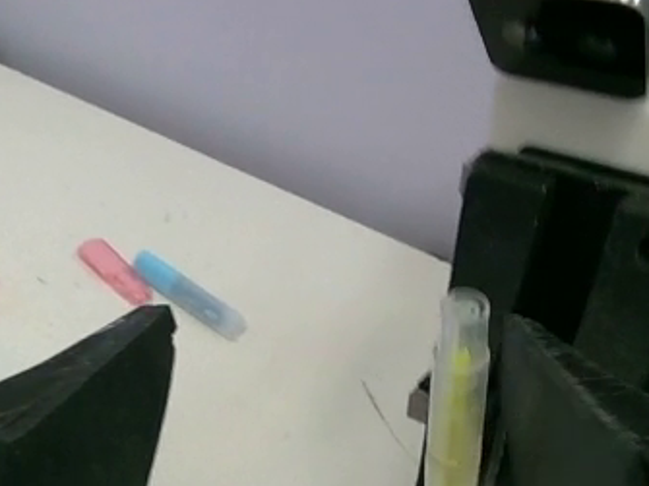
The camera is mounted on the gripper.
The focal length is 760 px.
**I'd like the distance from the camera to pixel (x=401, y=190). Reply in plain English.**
Looks like 84.3 centimeters.

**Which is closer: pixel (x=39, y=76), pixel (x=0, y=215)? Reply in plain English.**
Pixel (x=0, y=215) is nearer.

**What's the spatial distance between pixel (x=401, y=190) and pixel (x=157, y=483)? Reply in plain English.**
About 43.0 centimeters.

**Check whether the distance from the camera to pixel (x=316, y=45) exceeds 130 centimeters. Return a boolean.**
False

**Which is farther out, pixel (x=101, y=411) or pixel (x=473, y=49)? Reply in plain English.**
Pixel (x=473, y=49), it's more distant.

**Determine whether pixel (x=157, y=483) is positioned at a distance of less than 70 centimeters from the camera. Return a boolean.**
True

